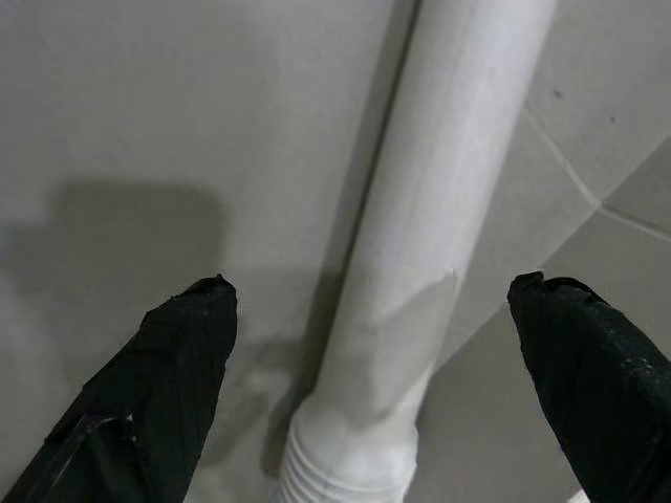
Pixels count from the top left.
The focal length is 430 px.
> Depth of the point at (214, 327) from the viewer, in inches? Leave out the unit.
3.5
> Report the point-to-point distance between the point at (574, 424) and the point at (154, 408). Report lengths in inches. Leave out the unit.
2.9
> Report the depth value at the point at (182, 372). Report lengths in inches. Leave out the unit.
2.9
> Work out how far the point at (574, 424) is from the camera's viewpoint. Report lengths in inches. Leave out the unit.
3.1
